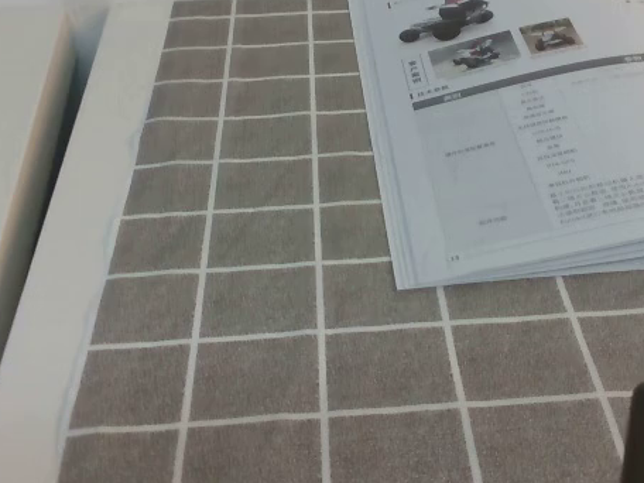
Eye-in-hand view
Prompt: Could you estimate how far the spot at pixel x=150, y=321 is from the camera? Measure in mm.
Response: Roughly 347 mm.

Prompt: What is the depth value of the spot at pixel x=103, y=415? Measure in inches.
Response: 12.3 in.

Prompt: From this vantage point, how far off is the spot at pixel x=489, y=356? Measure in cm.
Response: Approximately 31.7 cm.

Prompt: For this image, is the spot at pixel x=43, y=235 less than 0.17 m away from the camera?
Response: No.

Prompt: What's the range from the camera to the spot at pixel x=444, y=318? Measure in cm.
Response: Approximately 33.4 cm.

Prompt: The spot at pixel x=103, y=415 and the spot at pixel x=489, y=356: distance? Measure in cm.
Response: About 14.2 cm apart.

